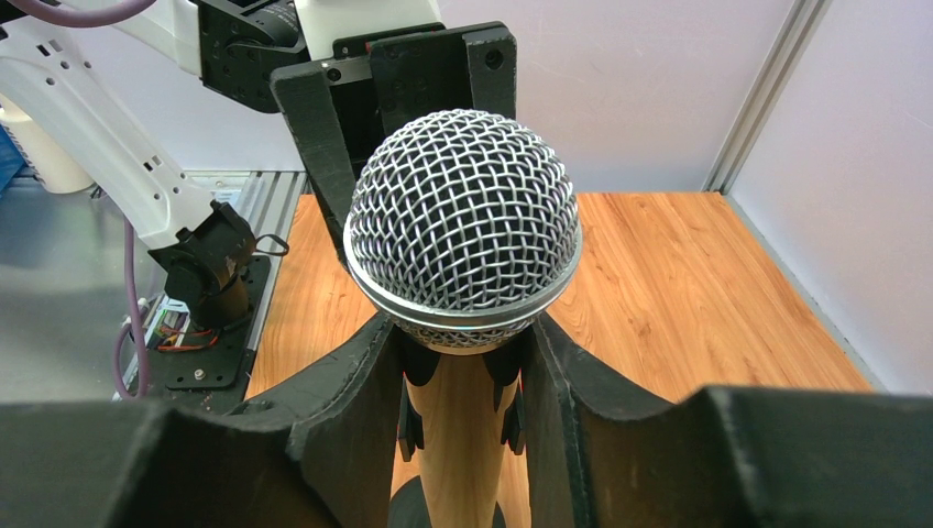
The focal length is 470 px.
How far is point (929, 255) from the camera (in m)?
0.51
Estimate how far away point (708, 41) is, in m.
0.68
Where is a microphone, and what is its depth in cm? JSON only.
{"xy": [464, 233], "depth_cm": 8.6}
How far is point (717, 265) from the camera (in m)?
0.68
